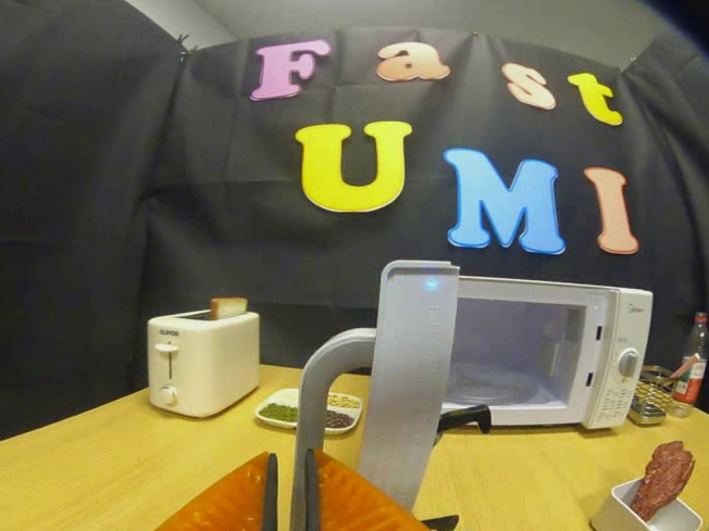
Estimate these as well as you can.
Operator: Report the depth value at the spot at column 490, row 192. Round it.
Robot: Roughly 88 centimeters.
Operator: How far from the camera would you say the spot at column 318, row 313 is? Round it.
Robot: The depth is 88 centimeters.
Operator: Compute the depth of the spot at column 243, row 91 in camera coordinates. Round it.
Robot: Maybe 103 centimeters.
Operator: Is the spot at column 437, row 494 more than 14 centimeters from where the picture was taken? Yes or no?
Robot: yes
